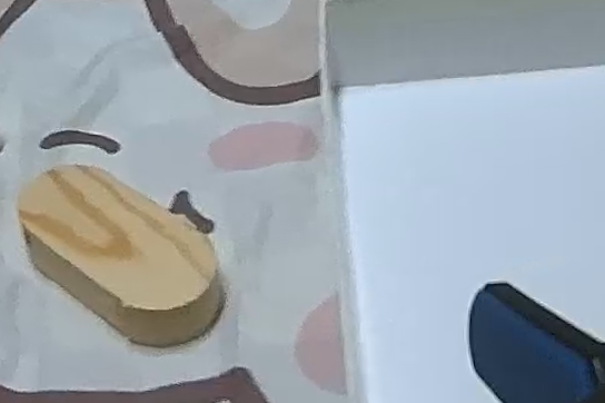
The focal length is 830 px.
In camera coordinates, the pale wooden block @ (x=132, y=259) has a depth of 30.2 centimeters.
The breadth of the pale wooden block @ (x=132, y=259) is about 4.8 centimeters.
